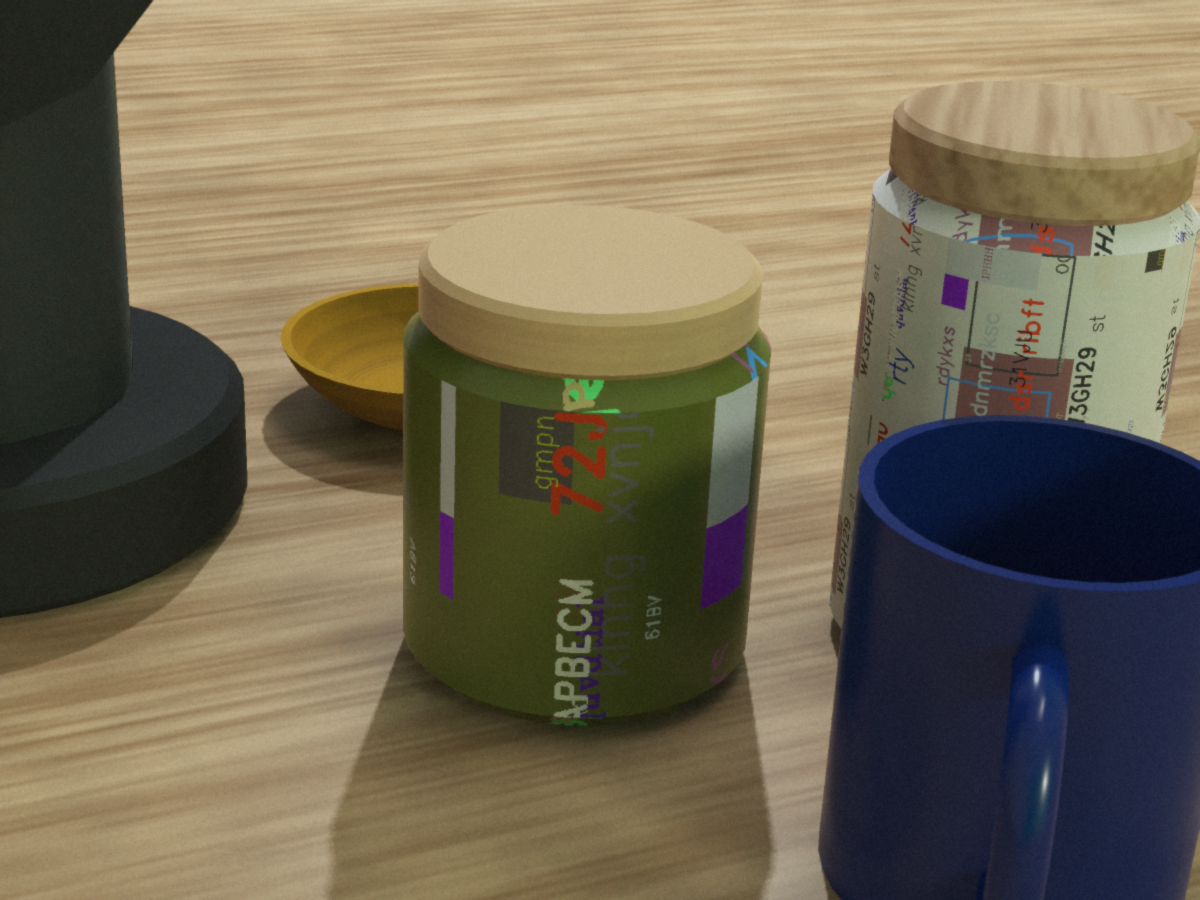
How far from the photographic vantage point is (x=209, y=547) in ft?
1.700

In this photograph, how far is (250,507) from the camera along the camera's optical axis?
54.0cm

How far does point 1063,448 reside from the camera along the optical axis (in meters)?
0.404

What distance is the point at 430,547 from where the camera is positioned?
0.440 metres

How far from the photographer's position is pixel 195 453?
49.9 cm

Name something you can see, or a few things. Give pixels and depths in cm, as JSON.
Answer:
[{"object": "jar", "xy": [582, 460], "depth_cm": 41.3}]

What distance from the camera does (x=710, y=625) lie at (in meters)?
0.445

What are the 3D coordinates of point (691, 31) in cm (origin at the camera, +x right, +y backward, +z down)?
(5.1, -109.7, -23.5)

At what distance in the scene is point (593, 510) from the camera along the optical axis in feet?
1.371

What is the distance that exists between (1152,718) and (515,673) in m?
0.146

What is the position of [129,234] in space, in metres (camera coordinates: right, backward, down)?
(-0.179, -0.743, -0.082)

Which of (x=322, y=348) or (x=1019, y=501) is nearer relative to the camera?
(x=1019, y=501)

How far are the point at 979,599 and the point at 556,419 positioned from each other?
10.5cm

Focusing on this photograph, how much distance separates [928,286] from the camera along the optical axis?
42.8cm

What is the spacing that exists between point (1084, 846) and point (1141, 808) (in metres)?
0.013

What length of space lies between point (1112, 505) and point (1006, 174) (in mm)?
73

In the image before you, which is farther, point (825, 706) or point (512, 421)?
point (825, 706)

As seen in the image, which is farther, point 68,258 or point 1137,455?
point 68,258
